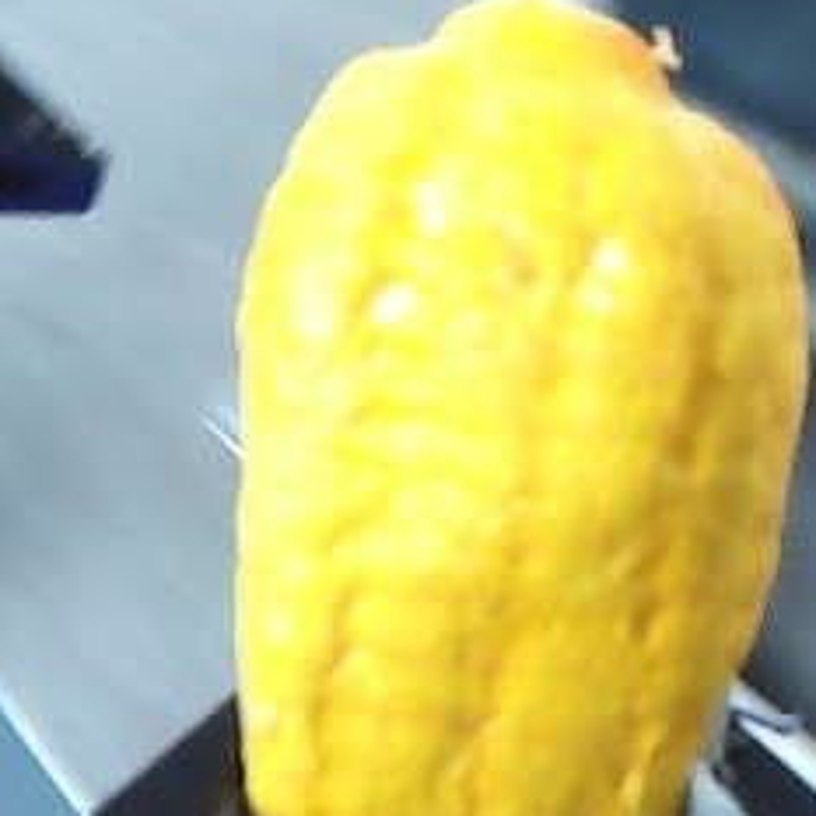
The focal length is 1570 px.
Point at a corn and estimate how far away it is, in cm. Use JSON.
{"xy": [509, 611], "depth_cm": 9.8}
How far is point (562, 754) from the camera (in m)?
0.102
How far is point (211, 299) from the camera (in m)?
0.613
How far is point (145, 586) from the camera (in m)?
0.547
